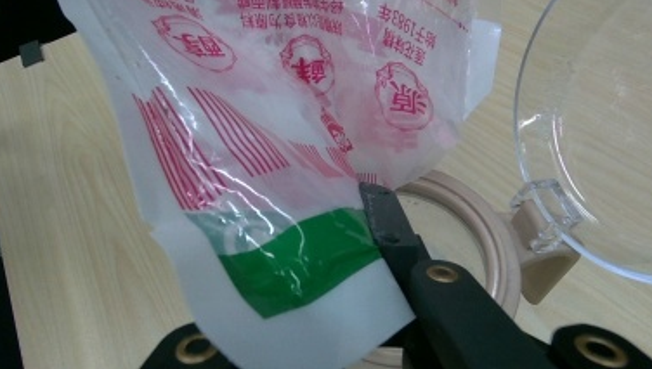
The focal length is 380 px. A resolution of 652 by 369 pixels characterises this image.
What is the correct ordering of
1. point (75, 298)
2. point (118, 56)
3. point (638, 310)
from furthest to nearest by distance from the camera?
point (75, 298) → point (638, 310) → point (118, 56)

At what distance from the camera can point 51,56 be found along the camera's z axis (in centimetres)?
39.7

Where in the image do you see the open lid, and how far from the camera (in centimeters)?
[616, 129], 26.7 centimeters

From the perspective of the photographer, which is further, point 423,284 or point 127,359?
point 127,359

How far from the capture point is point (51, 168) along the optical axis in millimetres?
297

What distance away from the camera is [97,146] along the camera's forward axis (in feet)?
1.01

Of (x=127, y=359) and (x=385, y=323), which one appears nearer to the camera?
(x=385, y=323)

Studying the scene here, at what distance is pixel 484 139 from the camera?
0.27 m

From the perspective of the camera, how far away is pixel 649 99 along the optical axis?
0.28 meters

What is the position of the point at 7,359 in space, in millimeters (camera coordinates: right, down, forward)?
(-263, 145, 305)

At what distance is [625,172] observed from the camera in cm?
24.5

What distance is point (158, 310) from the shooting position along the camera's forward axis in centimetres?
21.9

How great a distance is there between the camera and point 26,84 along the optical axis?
37.1 cm

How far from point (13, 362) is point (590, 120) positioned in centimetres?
49.0

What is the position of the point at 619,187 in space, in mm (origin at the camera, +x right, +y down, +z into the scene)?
(187, 2, 239)

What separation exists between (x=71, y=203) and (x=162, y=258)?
9.5cm

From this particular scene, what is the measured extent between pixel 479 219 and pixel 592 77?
10.28 inches
